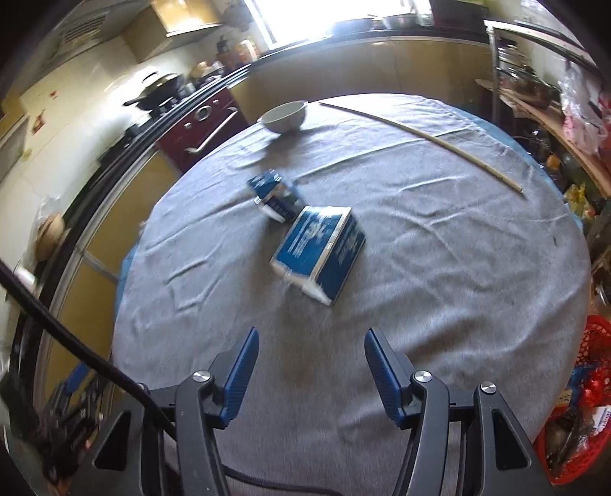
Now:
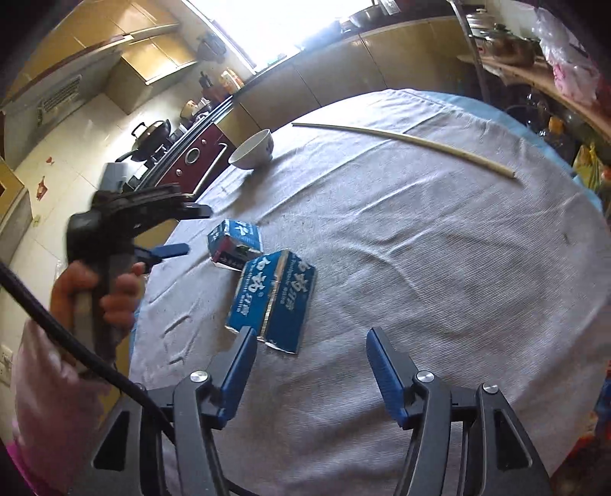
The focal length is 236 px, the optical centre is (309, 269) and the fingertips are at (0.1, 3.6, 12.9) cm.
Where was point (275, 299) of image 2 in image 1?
[332, 248]
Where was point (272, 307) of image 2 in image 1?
[327, 254]
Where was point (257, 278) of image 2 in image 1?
[315, 226]
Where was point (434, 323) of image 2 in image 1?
[467, 278]
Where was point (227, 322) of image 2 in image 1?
[275, 260]
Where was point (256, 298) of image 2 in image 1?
[312, 244]
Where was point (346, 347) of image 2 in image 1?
[400, 291]
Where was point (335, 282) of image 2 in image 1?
[386, 239]
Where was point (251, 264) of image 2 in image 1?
[309, 212]
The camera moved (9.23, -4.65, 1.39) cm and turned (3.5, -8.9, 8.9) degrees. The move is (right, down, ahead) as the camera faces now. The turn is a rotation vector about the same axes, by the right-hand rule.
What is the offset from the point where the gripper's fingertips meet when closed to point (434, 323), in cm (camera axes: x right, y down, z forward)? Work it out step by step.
In image 1: (467, 278)
Lens distortion: too large to triangulate
Depth by eye ≈ 15.4 cm
Right of the camera ≈ 9.3 cm
Down from the camera ≈ 4.1 cm
From the fingertips = (right, down, depth) − fingertips = (9.3, 4.1, 15.4) − (0.1, 3.6, 12.9) = (9.2, 0.5, 2.5) cm
Is that point where the fingertips would close? no
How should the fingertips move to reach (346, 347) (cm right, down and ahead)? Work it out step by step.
In image 1: (400, 291)
Lens distortion: small
Corrected for the turn = (400, 291) rotated by (-3.5, 8.9, -8.9) degrees = (450, 289)
Parallax in x = 450 − 346 = 104 px
Pixels from centre = 450 − 309 = 141 px
Depth = (focal length × move right − pixels from centre × move ahead) ÷ parallax = (236 × 9.23 − 141 × 1.39) ÷ 104 = (2178.28 − 195.99) ÷ 104 = 1982.29 ÷ 104 = 19.1 cm
Right of the camera ≈ 3.1 cm
Down from the camera ≈ 6.6 cm
From the fingertips = (right, down, depth) − fingertips = (3.1, 6.6, 19.1) − (0.1, 3.6, 12.9) = (3.0, 3.0, 6.2) cm
Is that point where the fingertips would close? no
